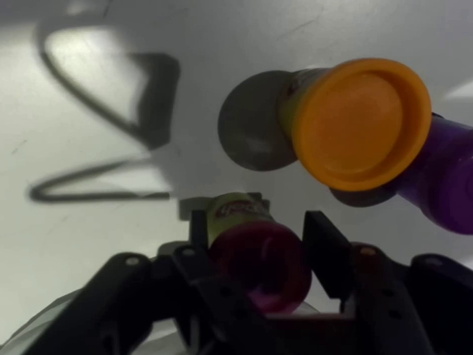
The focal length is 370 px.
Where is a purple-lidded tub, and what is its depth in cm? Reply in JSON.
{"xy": [454, 181], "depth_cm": 14.8}
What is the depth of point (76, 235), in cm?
21.1
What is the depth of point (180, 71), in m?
0.179
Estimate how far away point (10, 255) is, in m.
0.213
